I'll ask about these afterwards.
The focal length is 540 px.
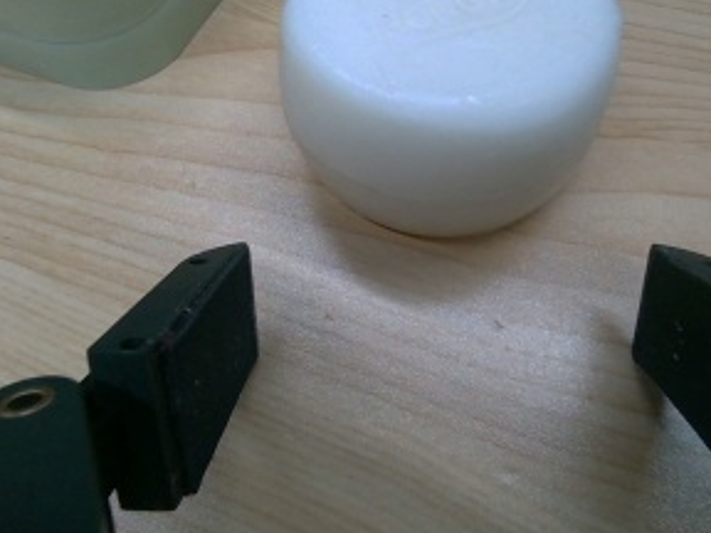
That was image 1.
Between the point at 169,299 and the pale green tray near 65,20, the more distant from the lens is the pale green tray near 65,20.
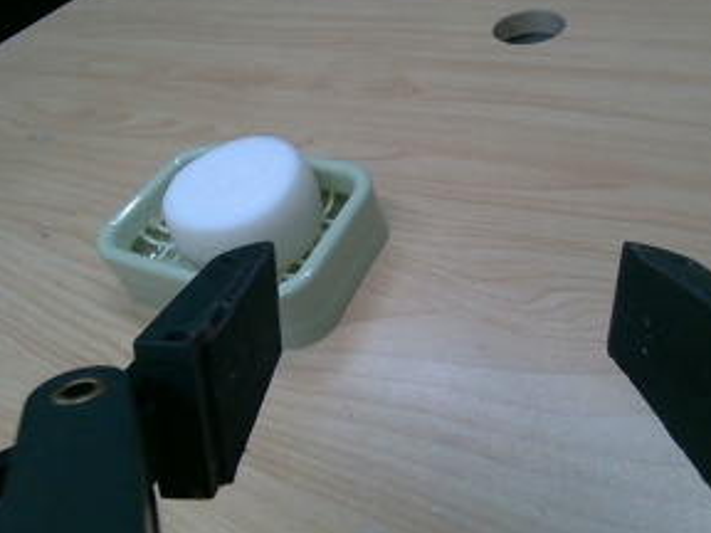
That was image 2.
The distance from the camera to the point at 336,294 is 9.0 in.
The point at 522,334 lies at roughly 8.2 in from the camera.
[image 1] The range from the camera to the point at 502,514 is 3.6 in.
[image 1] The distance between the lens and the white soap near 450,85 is 3.4 in.
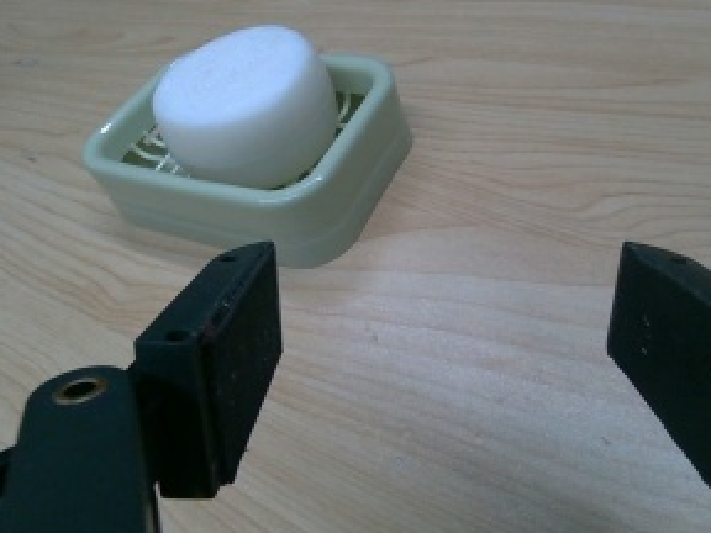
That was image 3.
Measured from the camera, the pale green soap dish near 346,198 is 7.6 in away.
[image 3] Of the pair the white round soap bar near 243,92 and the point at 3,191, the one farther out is the point at 3,191.
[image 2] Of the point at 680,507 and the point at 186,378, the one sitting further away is the point at 680,507.
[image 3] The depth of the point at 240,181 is 7.7 in.
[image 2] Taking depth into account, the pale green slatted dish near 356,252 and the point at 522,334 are 3.1 in apart.
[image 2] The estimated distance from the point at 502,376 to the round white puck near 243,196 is 5.0 in.
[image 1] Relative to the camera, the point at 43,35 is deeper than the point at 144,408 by 2.6 in.
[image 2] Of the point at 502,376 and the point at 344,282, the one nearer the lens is the point at 502,376.
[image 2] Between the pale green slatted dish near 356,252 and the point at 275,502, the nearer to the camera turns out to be the point at 275,502.
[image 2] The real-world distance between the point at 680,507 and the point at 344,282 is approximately 5.7 in.
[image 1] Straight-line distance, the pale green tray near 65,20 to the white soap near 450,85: 3.7 in.
